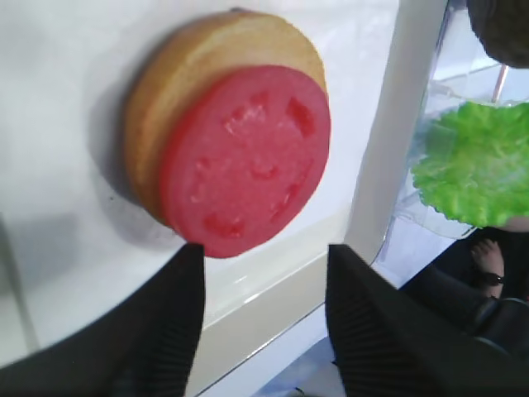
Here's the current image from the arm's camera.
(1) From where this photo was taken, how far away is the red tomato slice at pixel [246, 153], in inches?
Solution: 6.2in
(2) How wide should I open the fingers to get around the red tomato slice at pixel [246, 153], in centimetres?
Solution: 8.1cm
